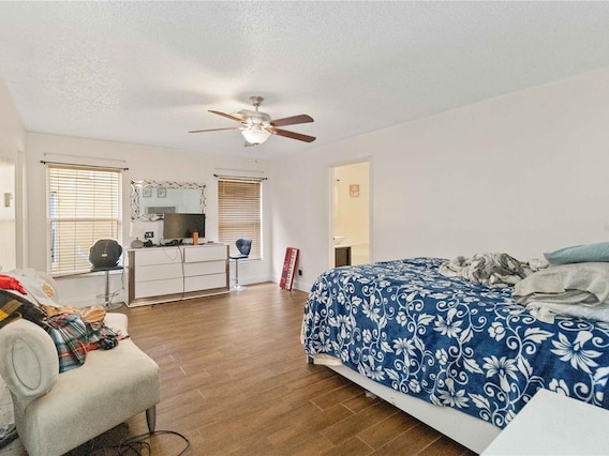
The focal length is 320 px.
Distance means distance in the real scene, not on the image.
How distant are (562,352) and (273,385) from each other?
186 cm

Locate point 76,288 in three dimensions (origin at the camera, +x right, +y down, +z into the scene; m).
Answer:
(-3.33, 0.88, 4.55)

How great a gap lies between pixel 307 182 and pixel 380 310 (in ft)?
11.9

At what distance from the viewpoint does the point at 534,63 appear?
246 centimetres

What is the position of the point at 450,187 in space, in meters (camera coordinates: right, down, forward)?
(1.62, -0.45, 3.53)

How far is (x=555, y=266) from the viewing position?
1734mm

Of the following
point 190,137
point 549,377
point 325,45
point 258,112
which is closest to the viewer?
point 549,377

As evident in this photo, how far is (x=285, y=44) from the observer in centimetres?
212

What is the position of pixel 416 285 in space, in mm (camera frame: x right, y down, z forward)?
(763, 391, 2166)

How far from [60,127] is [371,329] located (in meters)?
4.53

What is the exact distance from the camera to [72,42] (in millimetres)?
2098

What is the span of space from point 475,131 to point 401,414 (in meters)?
2.78

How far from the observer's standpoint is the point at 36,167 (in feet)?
13.9

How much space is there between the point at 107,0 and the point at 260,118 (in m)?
1.54

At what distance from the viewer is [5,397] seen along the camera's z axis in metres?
2.31

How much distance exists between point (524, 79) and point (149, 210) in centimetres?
507

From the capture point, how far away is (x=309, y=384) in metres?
2.47

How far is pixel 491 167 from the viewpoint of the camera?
3.20 metres

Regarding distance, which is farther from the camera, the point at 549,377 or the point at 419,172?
the point at 419,172

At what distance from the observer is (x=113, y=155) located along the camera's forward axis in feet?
15.7

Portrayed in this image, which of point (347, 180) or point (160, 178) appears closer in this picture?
point (160, 178)

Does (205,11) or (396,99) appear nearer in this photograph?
(205,11)

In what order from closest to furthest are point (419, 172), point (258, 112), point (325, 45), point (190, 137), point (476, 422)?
point (476, 422), point (325, 45), point (258, 112), point (419, 172), point (190, 137)
